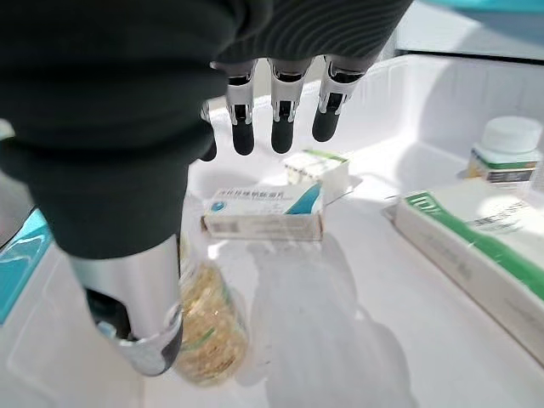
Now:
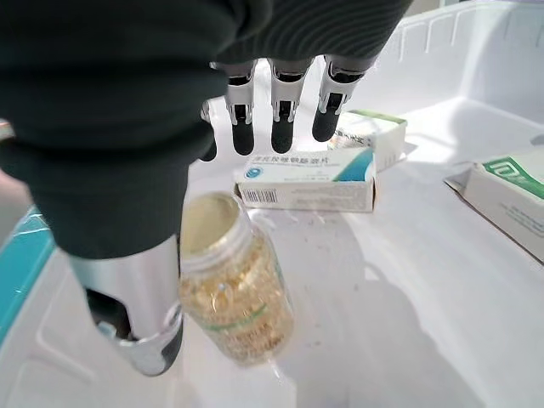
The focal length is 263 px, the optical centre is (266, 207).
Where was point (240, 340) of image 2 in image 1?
[192, 363]
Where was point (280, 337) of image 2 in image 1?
[231, 359]
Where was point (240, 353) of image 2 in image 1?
[194, 376]
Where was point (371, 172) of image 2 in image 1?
[318, 205]
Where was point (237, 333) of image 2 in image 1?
[188, 357]
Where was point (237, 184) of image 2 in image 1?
[203, 216]
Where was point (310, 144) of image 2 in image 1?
[271, 177]
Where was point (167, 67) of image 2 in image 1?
on the gripper
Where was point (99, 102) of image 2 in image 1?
on the gripper
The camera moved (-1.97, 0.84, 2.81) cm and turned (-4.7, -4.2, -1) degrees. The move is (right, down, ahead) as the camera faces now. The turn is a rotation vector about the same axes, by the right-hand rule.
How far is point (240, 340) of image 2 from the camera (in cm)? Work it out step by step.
In image 1: (192, 363)
Lens distortion: small
Corrected for the turn = (192, 363) rotated by (4.7, 4.2, 1) degrees = (213, 332)
Shift in x = 213 - 240 = -27 px
Pixels from centre = 213 - 266 = -53 px
Depth = (focal length × move right - pixels from centre × move ahead) / shift = (263 × (-1.97) - (-53) × 2.81) / (-27) = (-518.11 - (-148.93)) / (-27) = -369.18 / (-27) = 13.7 cm
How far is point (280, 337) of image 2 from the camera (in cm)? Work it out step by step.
In image 1: (231, 359)
Lens distortion: small
Corrected for the turn = (231, 359) rotated by (4.7, 4.2, 1) degrees = (249, 330)
Shift in x = 249 - 280 = -31 px
Pixels from centre = 249 - 266 = -17 px
Depth = (focal length × move right - pixels from centre × move ahead) / shift = (263 × (-1.97) - (-17) × 2.81) / (-31) = (-518.11 - (-47.77)) / (-31) = -470.34 / (-31) = 15.2 cm
